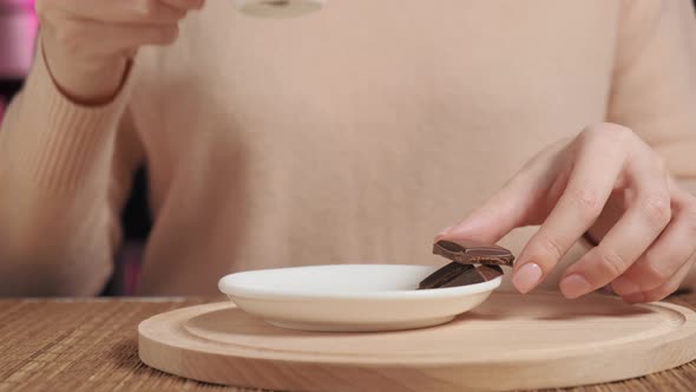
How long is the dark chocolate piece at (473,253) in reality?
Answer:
0.037 m
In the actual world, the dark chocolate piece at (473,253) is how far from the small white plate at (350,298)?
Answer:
0.073 m
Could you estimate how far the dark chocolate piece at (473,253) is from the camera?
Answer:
0.558 m
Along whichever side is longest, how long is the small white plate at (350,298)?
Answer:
0.113 m
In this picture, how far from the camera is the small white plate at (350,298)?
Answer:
0.514 m
